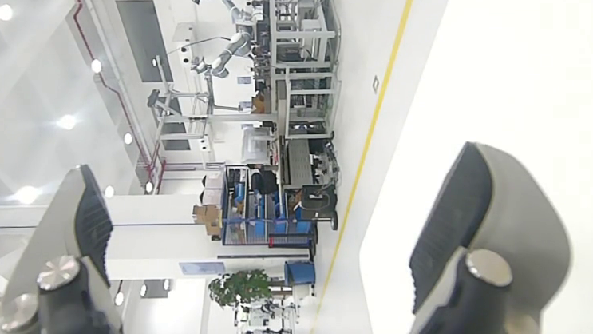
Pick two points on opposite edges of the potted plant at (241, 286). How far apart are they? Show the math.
Actual size ≈ 109.1 cm
Edges: (209, 293), (268, 282)
Size in pixels = √((268 - 209)² + (293 - 282)²) = 60 px
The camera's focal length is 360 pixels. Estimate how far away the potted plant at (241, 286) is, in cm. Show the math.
Depth = focal length × actual size / size in pixels = 360 × 109.1 / 60 = 654.6 cm
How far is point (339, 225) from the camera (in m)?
4.282
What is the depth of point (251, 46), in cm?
434.9
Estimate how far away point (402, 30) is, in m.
2.398
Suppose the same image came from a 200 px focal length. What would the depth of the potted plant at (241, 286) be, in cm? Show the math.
Depth = focal length × actual size / size in pixels = 200 × 109.1 / 60 = 363.7 cm
